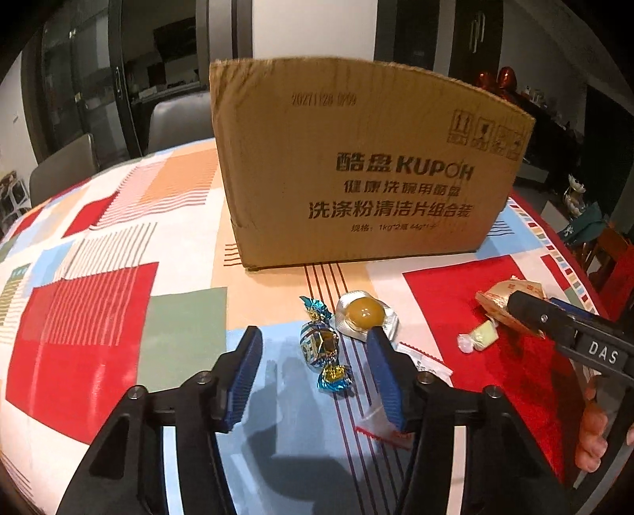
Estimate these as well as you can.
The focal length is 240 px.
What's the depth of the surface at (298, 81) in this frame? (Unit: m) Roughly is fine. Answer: 0.09 m
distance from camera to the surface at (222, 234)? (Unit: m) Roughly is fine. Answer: 0.22 m
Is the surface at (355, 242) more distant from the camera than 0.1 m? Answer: Yes
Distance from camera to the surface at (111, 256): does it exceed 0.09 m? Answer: Yes
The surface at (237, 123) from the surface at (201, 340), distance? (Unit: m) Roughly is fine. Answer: 0.14 m
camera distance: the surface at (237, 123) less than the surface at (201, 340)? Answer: Yes
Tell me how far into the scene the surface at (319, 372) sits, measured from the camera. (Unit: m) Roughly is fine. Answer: 0.14 m
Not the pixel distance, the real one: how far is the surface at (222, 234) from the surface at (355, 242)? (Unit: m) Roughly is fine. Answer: 0.13 m
